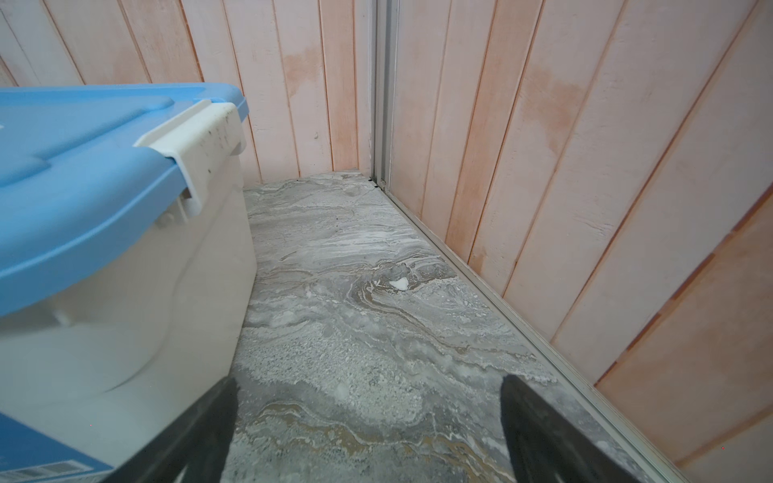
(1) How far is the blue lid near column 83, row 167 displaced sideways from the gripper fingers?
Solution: It comes to 10.6 cm left.
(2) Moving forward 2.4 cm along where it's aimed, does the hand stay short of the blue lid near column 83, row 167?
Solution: yes
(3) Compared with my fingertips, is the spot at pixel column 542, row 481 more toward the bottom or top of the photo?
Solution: The spot at pixel column 542, row 481 is closer to the bottom edge than the fingertips.
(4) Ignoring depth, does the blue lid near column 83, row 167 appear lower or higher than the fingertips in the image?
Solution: The blue lid near column 83, row 167 is higher in the image.
